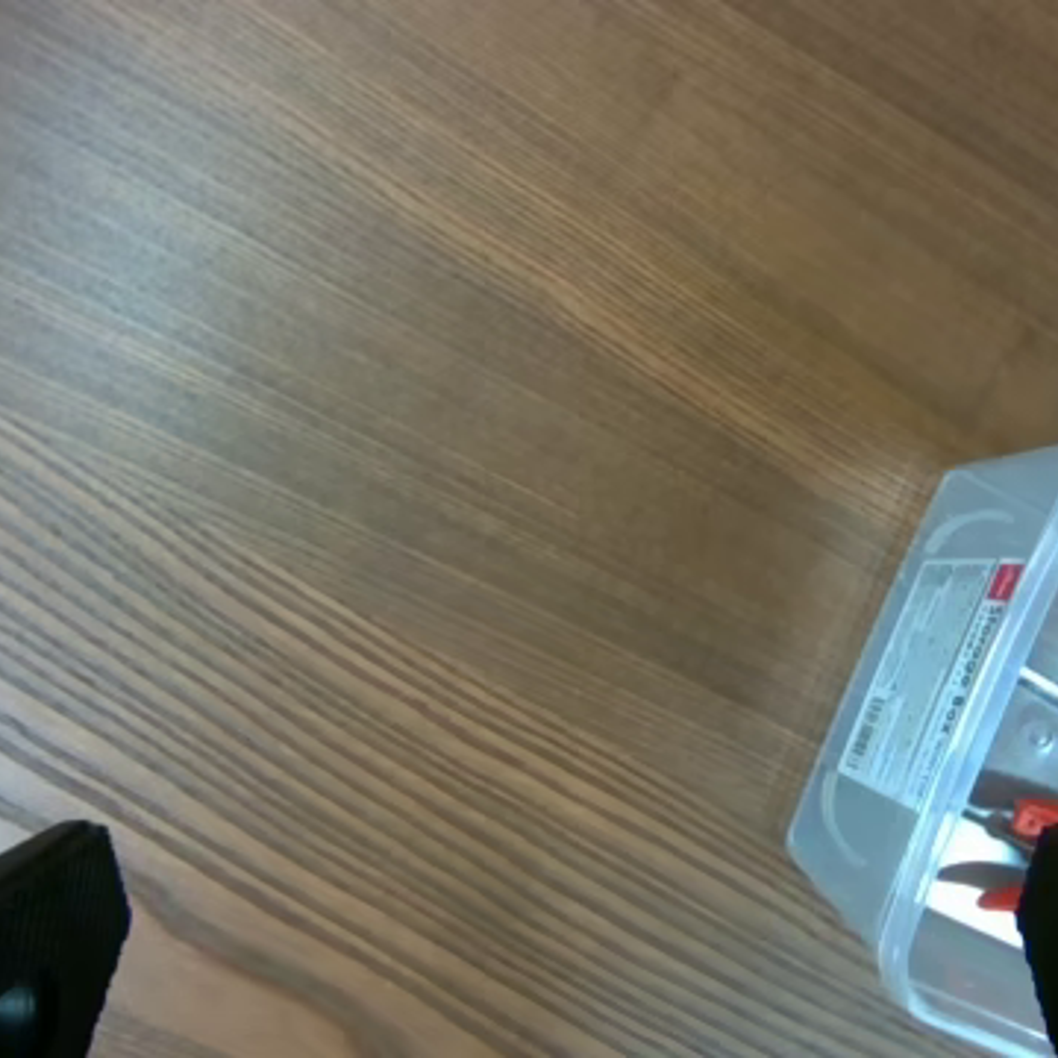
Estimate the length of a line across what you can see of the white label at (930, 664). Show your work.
True size: about 7.8 cm
Opposite edges: (877, 789), (975, 560)
Size in pixels = sqrt((975 - 877)^2 + (789 - 560)^2) = 249 px
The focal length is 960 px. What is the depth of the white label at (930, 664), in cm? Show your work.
Distance = focal length * true size / size in pixels = 960 * 7.8 / 249 = 30.1 cm
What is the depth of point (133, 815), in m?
0.31
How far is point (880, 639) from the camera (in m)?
0.34
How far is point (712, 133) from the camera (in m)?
0.34
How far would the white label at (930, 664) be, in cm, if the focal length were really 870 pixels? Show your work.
Distance = focal length * true size / size in pixels = 870 * 7.8 / 249 = 27.3 cm
